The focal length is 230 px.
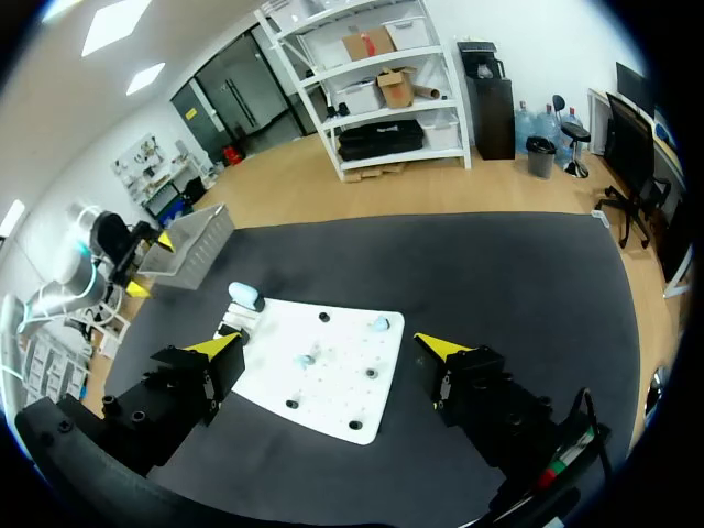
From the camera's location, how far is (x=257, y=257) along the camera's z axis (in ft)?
1.524

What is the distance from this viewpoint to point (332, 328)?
29.1cm

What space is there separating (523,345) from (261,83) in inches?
176.96

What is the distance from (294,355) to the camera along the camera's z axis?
28.3 centimetres

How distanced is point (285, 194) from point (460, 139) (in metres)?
1.796

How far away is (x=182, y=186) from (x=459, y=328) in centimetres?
522.6

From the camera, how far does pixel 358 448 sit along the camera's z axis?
18.3 cm

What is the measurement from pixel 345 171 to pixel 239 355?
2169 millimetres

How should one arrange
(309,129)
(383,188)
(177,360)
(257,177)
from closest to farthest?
(177,360)
(383,188)
(257,177)
(309,129)

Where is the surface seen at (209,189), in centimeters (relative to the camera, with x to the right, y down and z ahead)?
(-254.8, -134.6, 402.2)

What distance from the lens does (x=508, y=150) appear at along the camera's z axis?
1.379m

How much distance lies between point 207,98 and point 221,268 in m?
5.009

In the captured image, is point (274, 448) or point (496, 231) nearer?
point (274, 448)

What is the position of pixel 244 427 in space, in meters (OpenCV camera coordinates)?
(-0.124, 0.229, 0.233)

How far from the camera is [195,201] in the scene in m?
3.935

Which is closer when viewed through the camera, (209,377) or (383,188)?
(209,377)

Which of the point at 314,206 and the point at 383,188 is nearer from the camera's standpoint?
the point at 383,188

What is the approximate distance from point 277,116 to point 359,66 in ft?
9.529

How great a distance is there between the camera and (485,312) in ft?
0.753

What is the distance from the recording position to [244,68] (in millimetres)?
2832

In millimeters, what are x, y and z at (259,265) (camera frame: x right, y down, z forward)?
(-155, 17, 445)

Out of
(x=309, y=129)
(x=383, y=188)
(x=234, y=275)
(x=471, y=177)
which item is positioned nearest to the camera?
(x=234, y=275)

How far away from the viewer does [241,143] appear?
4.159m
